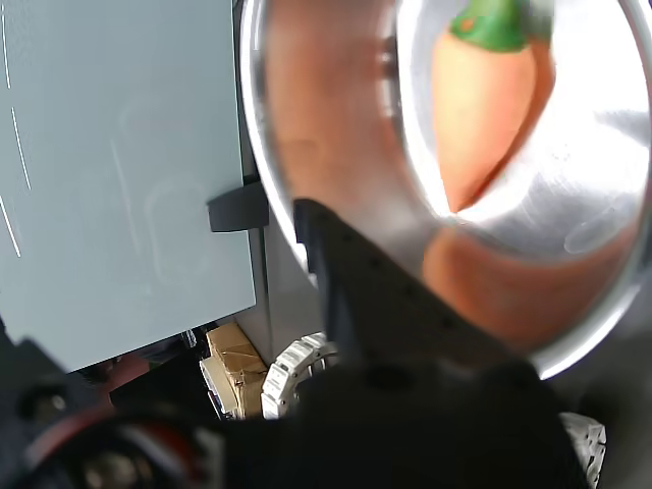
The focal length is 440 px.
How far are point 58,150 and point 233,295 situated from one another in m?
0.294

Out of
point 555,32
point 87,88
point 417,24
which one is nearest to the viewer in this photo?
point 555,32

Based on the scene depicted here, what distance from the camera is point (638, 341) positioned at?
6.69 inches

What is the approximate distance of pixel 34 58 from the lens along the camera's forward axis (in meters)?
0.325

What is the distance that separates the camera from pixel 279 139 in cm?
24.1

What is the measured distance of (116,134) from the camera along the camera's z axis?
406 millimetres

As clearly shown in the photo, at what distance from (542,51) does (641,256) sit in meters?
0.136

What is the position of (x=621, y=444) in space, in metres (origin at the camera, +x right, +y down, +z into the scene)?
(0.182, 0.117, 0.179)

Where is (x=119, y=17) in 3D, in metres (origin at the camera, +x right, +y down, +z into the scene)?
(-0.199, -0.234, 0.356)

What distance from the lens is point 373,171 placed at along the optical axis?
259mm

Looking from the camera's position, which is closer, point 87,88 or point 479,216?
point 479,216

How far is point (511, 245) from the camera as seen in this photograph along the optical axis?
22.0 centimetres

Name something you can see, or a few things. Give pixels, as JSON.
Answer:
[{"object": "carrot", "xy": [488, 113]}]

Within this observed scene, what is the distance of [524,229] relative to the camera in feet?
0.698

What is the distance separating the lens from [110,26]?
13.98 inches

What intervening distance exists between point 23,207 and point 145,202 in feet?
0.472

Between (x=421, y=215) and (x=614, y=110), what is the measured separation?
13.7 cm

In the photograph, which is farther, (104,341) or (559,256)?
(104,341)
